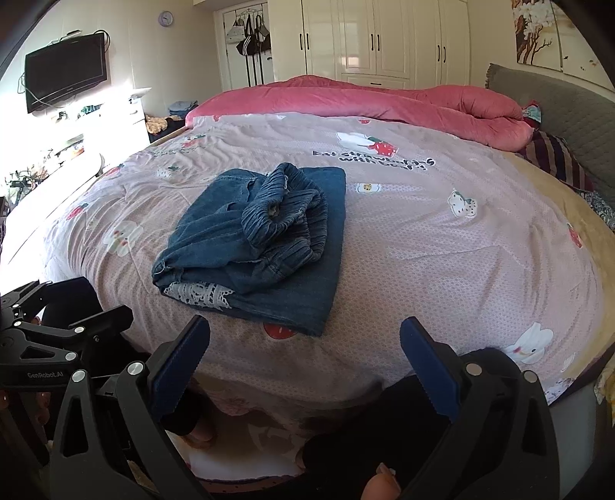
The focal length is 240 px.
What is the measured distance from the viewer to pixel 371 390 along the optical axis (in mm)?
219

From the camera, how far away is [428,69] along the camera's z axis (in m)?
1.81

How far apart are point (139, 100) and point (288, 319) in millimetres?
2009

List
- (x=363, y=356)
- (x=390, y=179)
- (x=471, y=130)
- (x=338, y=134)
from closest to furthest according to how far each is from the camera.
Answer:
(x=363, y=356) < (x=390, y=179) < (x=338, y=134) < (x=471, y=130)

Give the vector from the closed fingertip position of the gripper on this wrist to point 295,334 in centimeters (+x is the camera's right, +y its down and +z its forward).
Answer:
(-0.9, 3.5, 7.2)

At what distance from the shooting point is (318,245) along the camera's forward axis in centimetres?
21.0

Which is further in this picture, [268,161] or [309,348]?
[268,161]

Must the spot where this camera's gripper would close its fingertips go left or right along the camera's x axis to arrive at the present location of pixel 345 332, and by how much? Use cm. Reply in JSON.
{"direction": "right", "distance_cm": 3.3}

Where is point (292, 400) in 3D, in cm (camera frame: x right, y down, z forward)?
(-1.4, 16.1, 22.2)

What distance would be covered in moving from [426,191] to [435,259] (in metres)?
0.16

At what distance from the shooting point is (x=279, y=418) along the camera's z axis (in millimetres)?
352

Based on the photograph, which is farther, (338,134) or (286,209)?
(338,134)

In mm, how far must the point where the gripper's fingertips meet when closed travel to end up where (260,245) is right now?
87

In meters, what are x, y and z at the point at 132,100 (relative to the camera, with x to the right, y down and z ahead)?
(-1.283, -1.134, 1.110)

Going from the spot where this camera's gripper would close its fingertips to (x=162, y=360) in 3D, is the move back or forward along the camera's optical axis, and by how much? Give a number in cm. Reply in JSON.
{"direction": "back", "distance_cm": 6.2}

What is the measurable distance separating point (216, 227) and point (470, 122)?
0.99 meters

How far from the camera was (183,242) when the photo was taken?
0.633 feet

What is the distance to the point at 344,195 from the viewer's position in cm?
28.0

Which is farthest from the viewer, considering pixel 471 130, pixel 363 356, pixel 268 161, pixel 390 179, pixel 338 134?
pixel 471 130

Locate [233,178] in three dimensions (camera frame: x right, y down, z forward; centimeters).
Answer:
(-9.3, -9.9, 28.8)

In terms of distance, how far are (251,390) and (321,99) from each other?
88.6cm

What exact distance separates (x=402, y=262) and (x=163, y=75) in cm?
291.3

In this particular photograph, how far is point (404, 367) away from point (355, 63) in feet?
9.63

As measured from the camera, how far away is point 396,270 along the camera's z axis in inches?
8.51

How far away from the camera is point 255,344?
204mm

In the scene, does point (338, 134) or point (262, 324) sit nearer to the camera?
point (262, 324)

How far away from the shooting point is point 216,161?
48.0 centimetres
